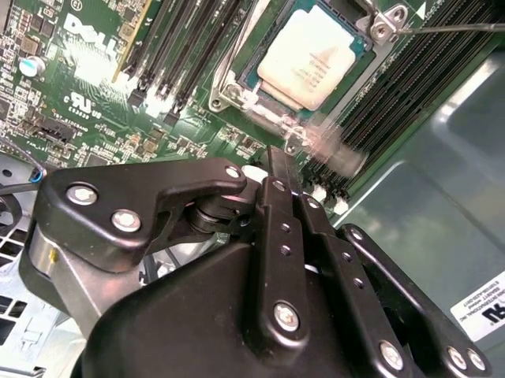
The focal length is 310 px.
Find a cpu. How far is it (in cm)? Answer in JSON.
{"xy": [314, 57], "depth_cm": 16.5}
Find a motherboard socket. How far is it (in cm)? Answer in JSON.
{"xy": [236, 98], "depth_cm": 17.7}
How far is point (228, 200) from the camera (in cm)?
10.9
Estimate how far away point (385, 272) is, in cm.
10.6
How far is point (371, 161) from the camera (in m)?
0.21
